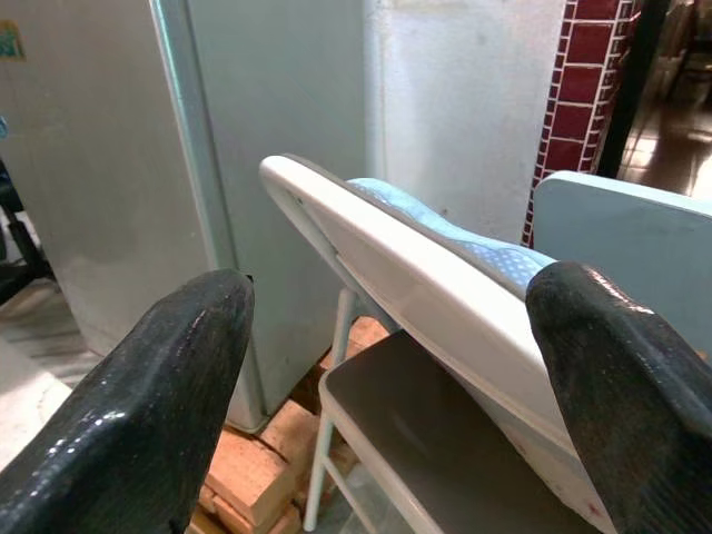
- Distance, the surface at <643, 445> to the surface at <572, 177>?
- 0.574 m
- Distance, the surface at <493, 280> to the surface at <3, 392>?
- 1.352 m
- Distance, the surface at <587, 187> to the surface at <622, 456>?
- 0.551 m
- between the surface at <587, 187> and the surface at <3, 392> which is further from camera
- the surface at <3, 392>
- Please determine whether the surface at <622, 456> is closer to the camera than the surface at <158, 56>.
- yes
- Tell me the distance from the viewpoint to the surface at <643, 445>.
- 0.065 m
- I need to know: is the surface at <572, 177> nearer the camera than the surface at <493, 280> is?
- no
